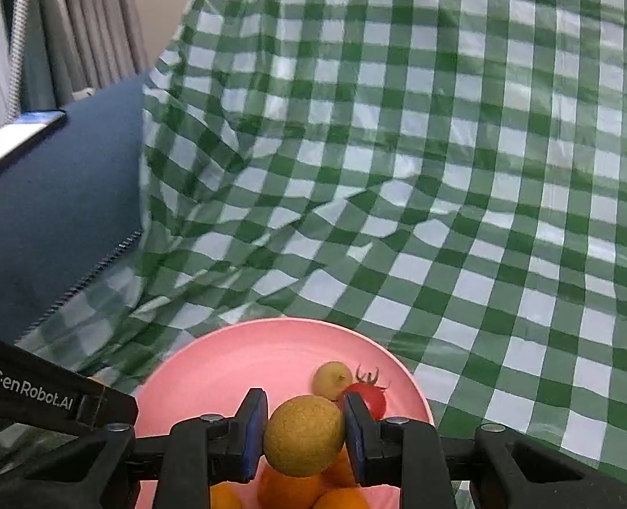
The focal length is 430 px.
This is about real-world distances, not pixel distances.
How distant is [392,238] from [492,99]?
0.229 metres

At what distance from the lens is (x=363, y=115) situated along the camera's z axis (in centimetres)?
53.1

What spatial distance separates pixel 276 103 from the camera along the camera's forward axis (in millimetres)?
543

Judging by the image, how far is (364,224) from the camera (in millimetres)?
444

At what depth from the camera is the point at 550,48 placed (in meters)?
0.434

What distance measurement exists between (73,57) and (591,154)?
2.865 feet

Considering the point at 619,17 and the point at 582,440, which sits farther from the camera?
the point at 619,17

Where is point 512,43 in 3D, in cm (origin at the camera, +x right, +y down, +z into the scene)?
(24.4, -26.6, 45.1)

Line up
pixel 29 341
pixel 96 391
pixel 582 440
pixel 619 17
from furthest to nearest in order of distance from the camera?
pixel 619 17
pixel 29 341
pixel 582 440
pixel 96 391

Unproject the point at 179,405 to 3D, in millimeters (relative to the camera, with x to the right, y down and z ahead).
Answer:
(-94, 104, 280)

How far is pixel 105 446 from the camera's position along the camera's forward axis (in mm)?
76

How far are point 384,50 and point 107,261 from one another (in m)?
0.416

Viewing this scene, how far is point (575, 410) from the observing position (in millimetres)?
260

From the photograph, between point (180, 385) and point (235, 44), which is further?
point (235, 44)

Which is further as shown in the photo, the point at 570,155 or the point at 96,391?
the point at 570,155

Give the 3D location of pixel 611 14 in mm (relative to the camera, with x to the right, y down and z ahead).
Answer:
(372, -315, 387)

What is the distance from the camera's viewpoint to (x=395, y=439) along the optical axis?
0.095m

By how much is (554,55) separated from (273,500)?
1.794ft

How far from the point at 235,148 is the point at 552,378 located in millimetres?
431

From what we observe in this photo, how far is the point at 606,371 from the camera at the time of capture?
0.923 ft

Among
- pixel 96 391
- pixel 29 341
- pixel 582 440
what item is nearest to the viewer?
pixel 96 391

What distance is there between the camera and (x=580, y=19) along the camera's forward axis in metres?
0.408

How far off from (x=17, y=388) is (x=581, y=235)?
488mm
